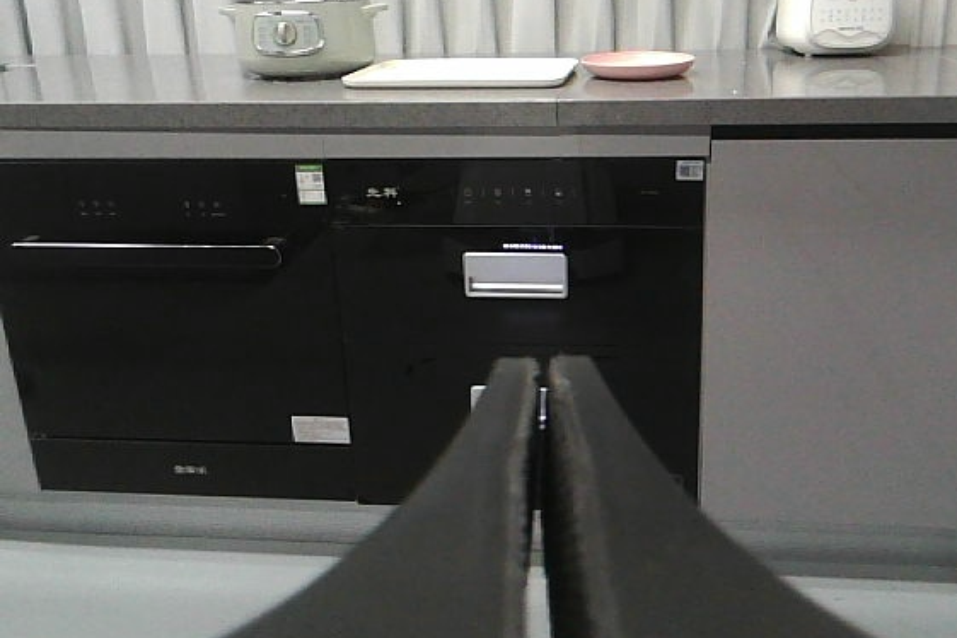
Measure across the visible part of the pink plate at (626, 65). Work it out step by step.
Physical size ~ 18.0 cm
Endpoints: (584, 65), (691, 65)
Apparent size = 691 - 584 = 107 px
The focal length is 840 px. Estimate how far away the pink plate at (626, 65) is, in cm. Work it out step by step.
Depth = focal length * physical size / apparent size = 840 * 18.0 / 107 = 141.3 cm
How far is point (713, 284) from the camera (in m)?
1.32
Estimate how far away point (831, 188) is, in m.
1.25
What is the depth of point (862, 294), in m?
1.30
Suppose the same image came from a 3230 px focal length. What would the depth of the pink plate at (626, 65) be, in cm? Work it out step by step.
Depth = focal length * physical size / apparent size = 3230 * 18.0 / 107 = 543.4 cm
